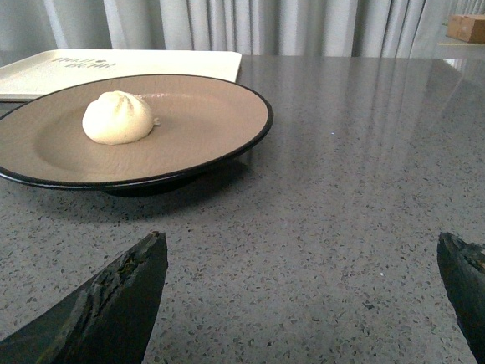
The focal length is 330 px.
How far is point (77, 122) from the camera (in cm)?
30.2
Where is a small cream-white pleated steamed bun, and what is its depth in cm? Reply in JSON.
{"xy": [118, 117], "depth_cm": 27.1}
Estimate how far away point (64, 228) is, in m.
0.227
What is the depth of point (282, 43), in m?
0.710
